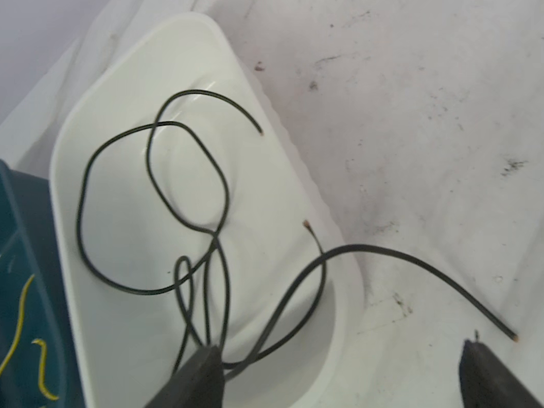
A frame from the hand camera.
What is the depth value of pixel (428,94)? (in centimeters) It's 20.2 centimeters away.
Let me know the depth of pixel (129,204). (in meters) Roughly 0.314 meters.
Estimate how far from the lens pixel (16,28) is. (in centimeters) I'd say 43.5 centimeters.
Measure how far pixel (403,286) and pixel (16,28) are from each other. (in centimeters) Roughly 49.1 centimeters.
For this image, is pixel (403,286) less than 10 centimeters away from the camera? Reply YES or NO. NO
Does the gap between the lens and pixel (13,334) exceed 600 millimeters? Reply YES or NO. NO
